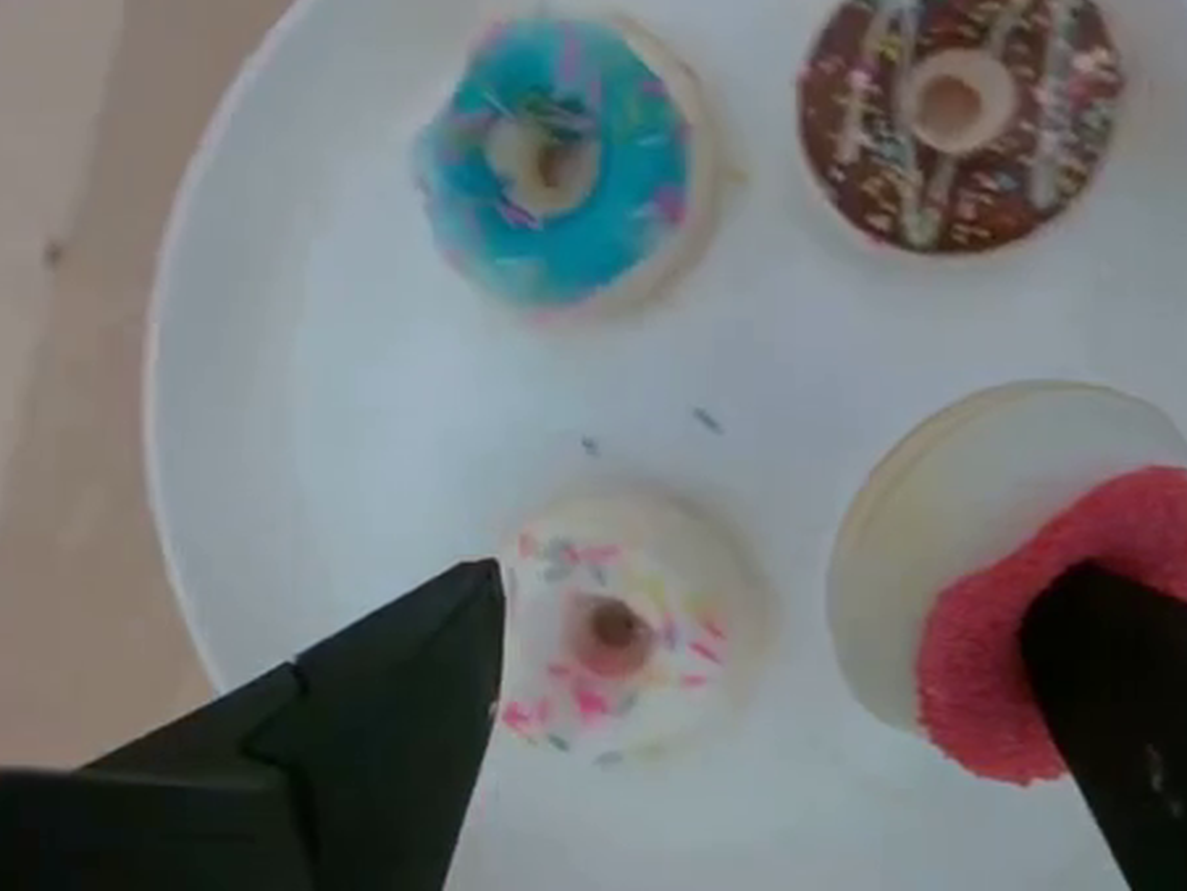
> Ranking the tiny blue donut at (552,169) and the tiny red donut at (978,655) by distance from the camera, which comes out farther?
The tiny blue donut.
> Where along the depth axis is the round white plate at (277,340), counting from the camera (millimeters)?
154 mm.
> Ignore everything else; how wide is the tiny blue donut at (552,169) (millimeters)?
50 mm.
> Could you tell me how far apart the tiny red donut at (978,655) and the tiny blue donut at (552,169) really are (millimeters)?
99 mm.
